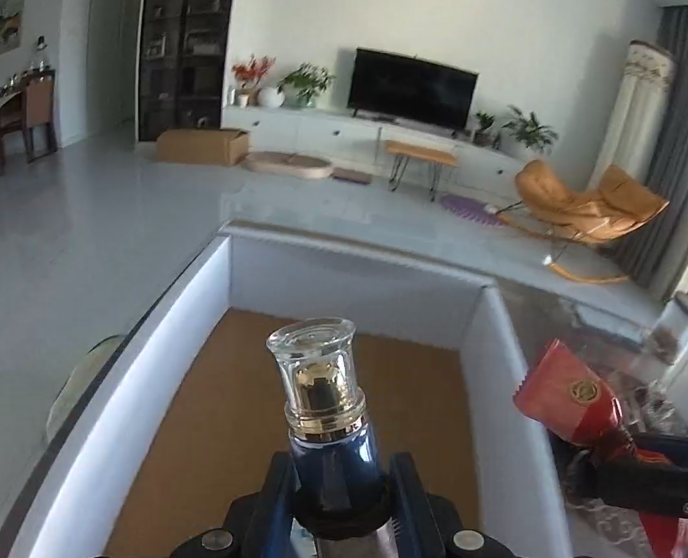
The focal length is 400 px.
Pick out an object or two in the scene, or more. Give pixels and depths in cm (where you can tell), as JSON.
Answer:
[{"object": "cosmetic tube", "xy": [322, 394], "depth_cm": 10.4}, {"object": "clear jar", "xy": [686, 329]}, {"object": "white-walled box", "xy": [348, 277], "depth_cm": 48.1}]

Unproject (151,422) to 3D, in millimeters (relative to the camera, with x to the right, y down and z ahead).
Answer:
(-180, 126, 323)

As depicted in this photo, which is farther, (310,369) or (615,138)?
(615,138)

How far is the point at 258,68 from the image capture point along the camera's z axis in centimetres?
286.9

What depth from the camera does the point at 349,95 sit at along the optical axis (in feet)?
9.495

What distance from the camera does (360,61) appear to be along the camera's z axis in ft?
9.020

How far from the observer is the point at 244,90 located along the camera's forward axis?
9.615 feet

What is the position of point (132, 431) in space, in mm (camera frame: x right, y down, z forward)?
(-182, 122, 289)

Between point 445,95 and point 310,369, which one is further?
point 445,95

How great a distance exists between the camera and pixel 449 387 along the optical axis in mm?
452

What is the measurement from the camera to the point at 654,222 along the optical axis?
2223 mm

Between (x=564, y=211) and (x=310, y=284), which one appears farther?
(x=564, y=211)

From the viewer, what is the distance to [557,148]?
9.138 ft

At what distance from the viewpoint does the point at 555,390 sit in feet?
0.368

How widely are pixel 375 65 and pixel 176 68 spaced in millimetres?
1606

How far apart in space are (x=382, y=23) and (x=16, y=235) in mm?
2867

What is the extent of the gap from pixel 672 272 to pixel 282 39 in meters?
3.315

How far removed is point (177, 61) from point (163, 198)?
1453 millimetres
